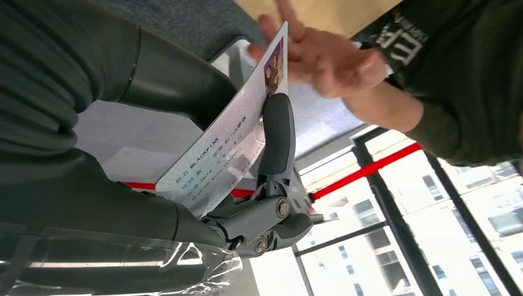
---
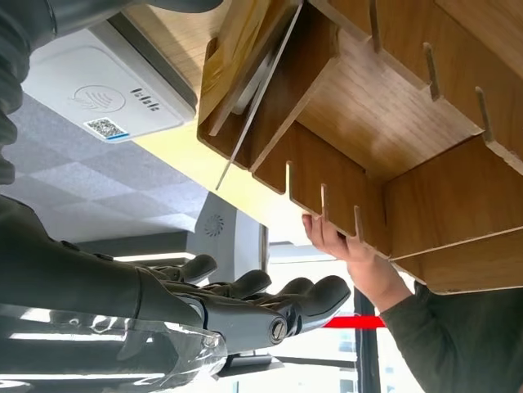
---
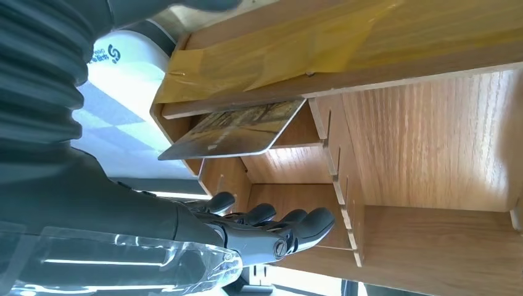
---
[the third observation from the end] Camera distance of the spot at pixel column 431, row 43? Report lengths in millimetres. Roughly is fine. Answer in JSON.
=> {"result_mm": 653}
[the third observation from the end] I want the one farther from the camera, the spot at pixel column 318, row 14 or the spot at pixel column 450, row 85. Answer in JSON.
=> {"result": "spot at pixel column 450, row 85"}
